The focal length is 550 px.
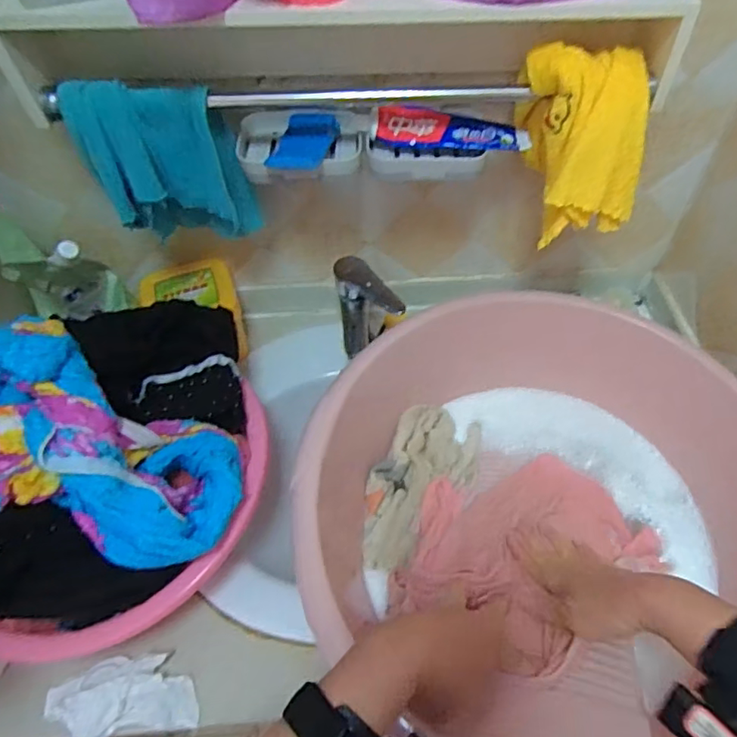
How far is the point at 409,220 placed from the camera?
2.499 feet

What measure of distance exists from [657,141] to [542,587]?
0.558 metres

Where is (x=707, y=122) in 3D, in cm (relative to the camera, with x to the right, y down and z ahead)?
(42.2, -30.6, 64.2)

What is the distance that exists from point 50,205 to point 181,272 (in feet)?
0.546

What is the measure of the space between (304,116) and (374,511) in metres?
0.439

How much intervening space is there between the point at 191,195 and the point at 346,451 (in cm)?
31.3

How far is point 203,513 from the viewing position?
0.532m

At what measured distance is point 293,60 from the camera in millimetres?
718

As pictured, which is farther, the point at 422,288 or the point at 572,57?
the point at 422,288

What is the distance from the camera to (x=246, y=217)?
0.649 m

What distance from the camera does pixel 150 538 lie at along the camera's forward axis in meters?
0.490

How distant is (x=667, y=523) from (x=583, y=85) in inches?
18.17

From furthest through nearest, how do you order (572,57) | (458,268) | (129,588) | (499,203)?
(458,268)
(499,203)
(129,588)
(572,57)

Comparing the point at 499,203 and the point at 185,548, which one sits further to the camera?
the point at 499,203

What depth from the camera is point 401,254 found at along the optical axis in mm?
804

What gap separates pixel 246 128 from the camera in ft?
2.006

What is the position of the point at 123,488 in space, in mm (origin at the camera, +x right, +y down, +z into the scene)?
(-198, 97, 480)

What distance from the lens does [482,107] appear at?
0.618m

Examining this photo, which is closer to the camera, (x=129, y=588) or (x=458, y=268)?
(x=129, y=588)

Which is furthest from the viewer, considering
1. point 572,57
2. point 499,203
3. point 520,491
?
point 499,203

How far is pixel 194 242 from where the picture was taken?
86.3 cm

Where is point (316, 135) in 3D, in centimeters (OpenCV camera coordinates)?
(-5.3, -24.9, 59.2)

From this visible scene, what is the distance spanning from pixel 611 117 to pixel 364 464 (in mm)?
428
